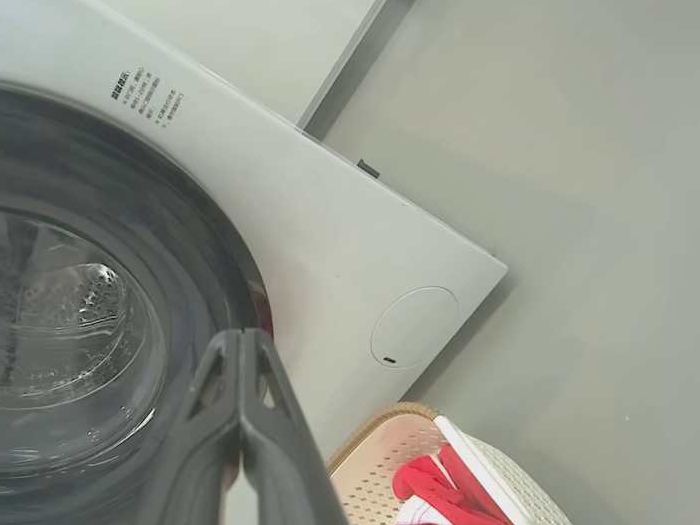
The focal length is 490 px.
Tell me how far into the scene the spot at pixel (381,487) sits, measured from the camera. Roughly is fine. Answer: 0.51 m
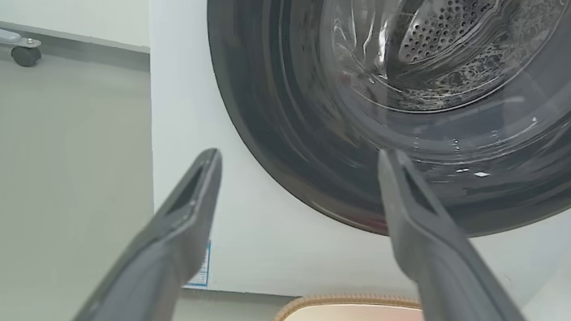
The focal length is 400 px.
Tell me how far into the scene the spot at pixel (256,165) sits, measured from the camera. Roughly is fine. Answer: 0.42 m
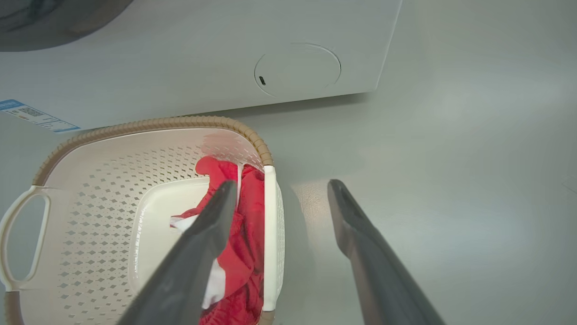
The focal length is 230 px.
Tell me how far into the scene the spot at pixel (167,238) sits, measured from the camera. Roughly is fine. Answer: 0.34 m
